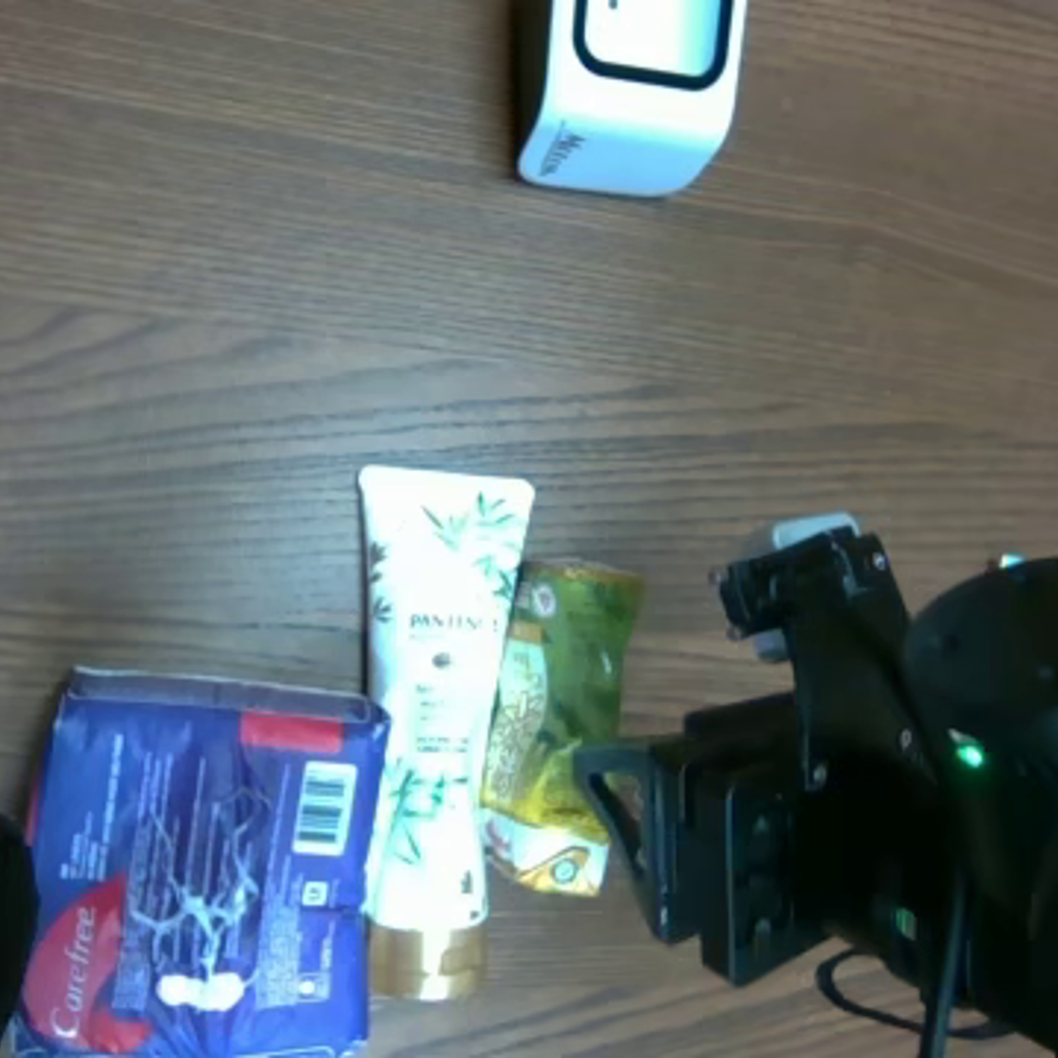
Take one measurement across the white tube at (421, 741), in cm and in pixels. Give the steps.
Real size ≈ 21.2 cm
Edge pixels: (398, 996), (447, 475)
Size in pixels = √((447 - 398)² + (996 - 475)²) = 523 px
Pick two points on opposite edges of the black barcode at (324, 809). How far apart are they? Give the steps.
Real size ≈ 3.4 cm
Edge pixels: (317, 854), (332, 761)
Size in pixels = √((332 - 317)² + (854 - 761)²) = 94 px
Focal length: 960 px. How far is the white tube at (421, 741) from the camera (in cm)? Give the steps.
Depth = focal length × real size / size in pixels = 960 × 21.2 / 523 = 38.9 cm
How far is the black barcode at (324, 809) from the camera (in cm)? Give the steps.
Depth = focal length × real size / size in pixels = 960 × 3.4 / 94 = 34.7 cm
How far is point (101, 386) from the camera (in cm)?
38.9
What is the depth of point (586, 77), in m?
0.397
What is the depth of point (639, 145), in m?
0.423
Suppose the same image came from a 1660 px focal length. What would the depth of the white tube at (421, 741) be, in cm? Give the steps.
Depth = focal length × real size / size in pixels = 1660 × 21.2 / 523 = 67.3 cm
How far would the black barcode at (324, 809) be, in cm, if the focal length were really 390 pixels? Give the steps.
Depth = focal length × real size / size in pixels = 390 × 3.4 / 94 = 14.1 cm
